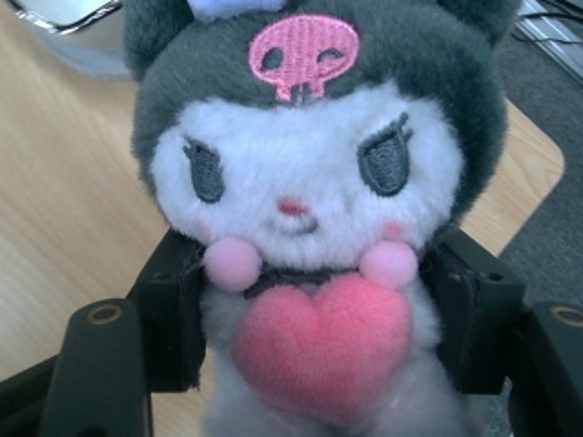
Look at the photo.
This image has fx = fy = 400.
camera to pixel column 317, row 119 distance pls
6.7 cm
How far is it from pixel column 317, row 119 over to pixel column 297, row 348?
3.9 cm
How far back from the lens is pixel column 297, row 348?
6.6 cm
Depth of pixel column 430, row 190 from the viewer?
7.0 cm
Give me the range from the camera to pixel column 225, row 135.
6.8 cm
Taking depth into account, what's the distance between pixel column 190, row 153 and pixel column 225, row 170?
0.7 cm
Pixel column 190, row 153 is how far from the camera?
7.1 cm
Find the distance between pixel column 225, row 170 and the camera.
7.0 cm
